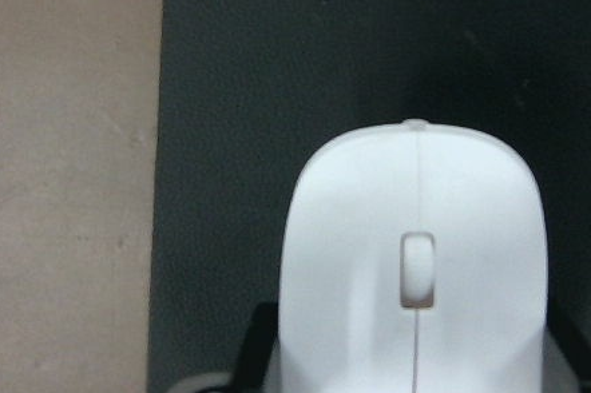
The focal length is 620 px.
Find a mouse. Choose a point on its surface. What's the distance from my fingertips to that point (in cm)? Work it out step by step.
Where the fingertips would meet: at (404, 330), depth ≈ 16.0 cm
Mouse: at (413, 284), depth ≈ 13.2 cm
Ahead = object depth - fingertip depth = 13.2 - 16.0 = -2.8 cm
Right of the fingertips ≈ 0.0 cm
Down from the fingertips ≈ -2.0 cm
Total distance = √(ahead² + right² + down²) = √((-2.8)² + 0.0² + (-2.0)²) = 3.4 cm
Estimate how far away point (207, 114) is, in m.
0.175
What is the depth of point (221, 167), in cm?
17.8
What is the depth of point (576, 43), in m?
0.174
